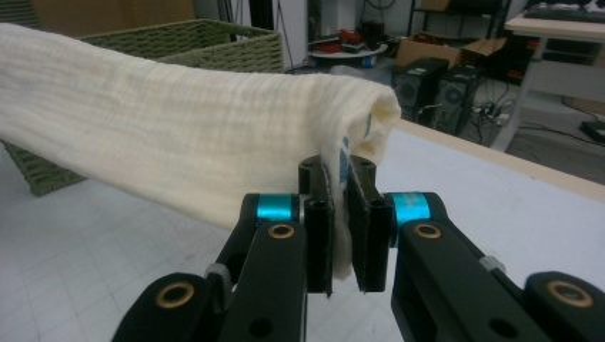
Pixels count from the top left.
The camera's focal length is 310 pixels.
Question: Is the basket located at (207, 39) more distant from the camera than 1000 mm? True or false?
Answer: False.

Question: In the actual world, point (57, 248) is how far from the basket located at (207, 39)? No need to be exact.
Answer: 509 mm.

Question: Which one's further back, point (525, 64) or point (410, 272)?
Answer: Point (525, 64).

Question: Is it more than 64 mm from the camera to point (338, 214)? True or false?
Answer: True.

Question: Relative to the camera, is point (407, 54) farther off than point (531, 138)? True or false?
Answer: True.

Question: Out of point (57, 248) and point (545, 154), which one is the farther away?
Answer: Point (545, 154).

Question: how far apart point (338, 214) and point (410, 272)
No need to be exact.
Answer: 31 mm.

